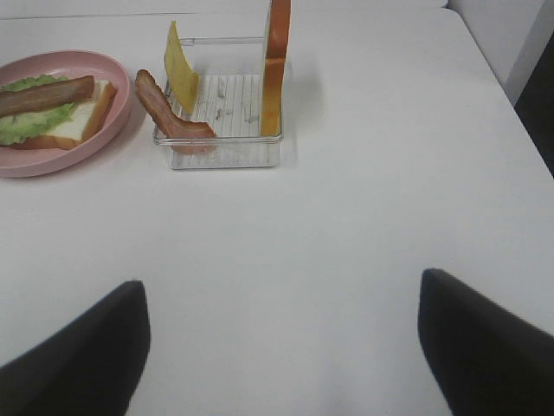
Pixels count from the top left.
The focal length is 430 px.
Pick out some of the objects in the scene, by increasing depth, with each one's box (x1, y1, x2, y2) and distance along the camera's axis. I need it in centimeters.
- bacon strip: [135, 69, 216, 154], 43.9 cm
- green lettuce leaf: [0, 75, 76, 146], 48.6 cm
- white bread slice: [11, 80, 116, 150], 49.8 cm
- bacon strip: [0, 75, 94, 117], 51.0 cm
- yellow cheese slice: [164, 21, 198, 114], 52.8 cm
- pink plate: [0, 50, 131, 177], 57.7 cm

